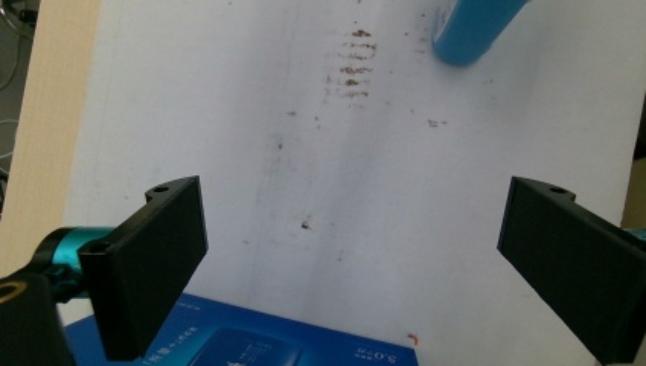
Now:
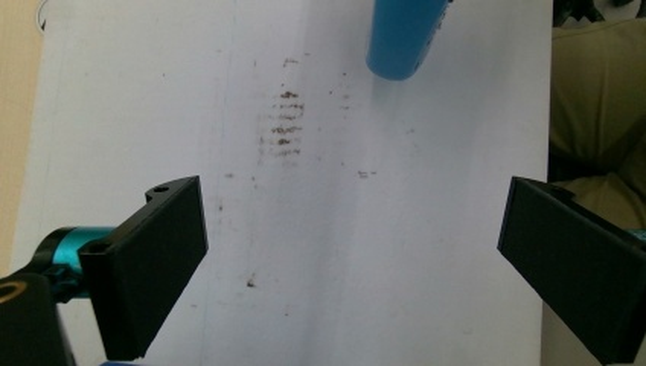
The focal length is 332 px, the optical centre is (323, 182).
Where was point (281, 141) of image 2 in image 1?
[349, 81]
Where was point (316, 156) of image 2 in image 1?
[384, 100]
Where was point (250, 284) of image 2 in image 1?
[305, 225]
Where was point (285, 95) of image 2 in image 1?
[357, 33]
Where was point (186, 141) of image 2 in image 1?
[249, 74]
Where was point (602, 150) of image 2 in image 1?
out of view
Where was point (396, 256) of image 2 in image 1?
[460, 211]
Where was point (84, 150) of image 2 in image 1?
[144, 76]
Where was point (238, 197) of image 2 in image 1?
[299, 136]
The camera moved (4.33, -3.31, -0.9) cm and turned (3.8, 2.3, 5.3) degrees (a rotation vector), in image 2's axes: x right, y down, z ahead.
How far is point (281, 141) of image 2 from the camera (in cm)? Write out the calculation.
In image 1: (349, 81)
Lens distortion: small
Corrected for the turn = (349, 81) rotated by (-3.8, -2.3, -5.3) degrees = (327, 103)
Shift in x = 327 - 281 = 46 px
Pixels from centre = 327 - 323 = 4 px
Depth = (focal length * move right - pixels from centre * move ahead) / shift = (332 * 4.33 - 4 * (-0.9)) / 46 = (1437.56 - (-3.6)) / 46 = 1441.16 / 46 = 31.3 cm
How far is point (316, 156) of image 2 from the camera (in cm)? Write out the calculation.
In image 1: (384, 100)
Lens distortion: small
Corrected for the turn = (384, 100) rotated by (-3.8, -2.3, -5.3) degrees = (363, 119)
Shift in x = 363 - 316 = 47 px
Pixels from centre = 363 - 323 = 40 px
Depth = (focal length * move right - pixels from centre * move ahead) / shift = (332 * 4.33 - 40 * (-0.9)) / 47 = (1437.56 - (-36)) / 47 = 1473.56 / 47 = 31.4 cm
